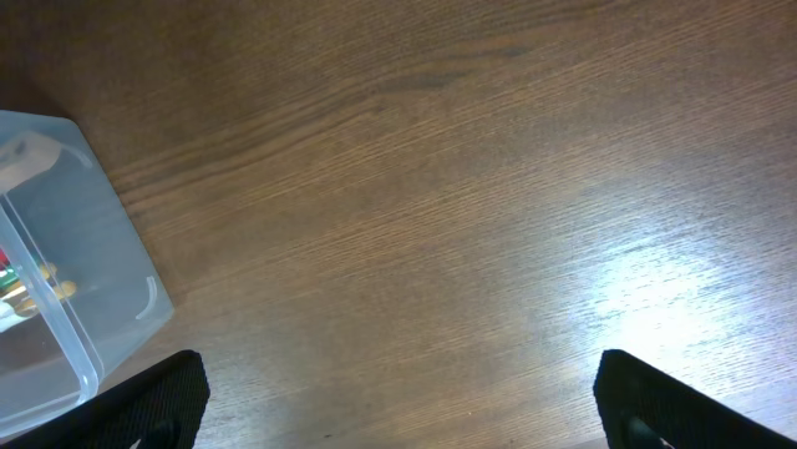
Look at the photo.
* **sensor-to-container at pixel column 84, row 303 distance:** 0.23 metres
* **fingertip-to-container lateral offset:** 0.18 metres to the left
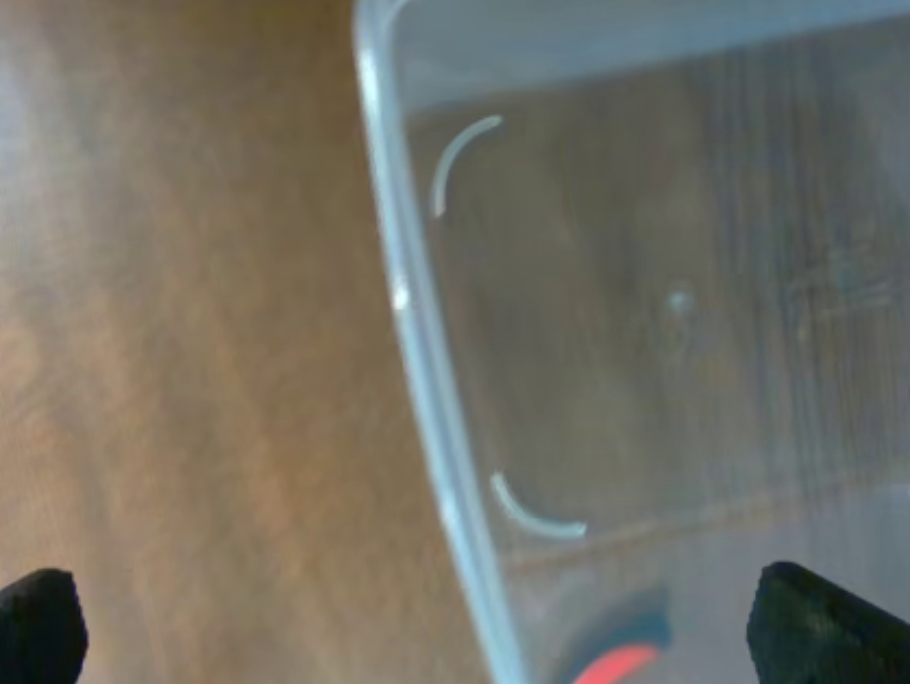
* **sensor-to-container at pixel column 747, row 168 distance:** 0.25 metres
* **fingertip-to-container lateral offset:** 0.11 metres to the right
